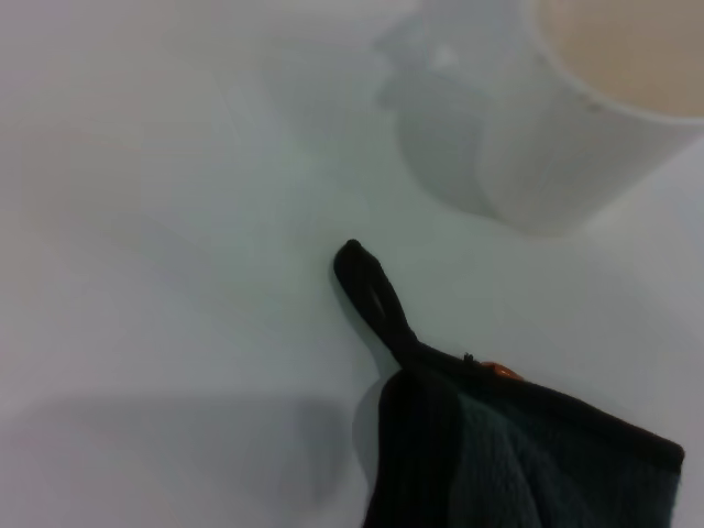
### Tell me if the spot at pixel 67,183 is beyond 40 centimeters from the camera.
No

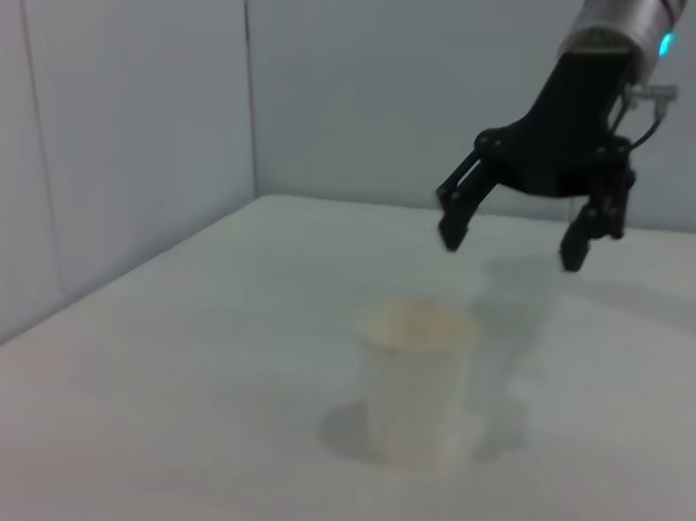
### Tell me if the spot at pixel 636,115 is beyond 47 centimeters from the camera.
Yes

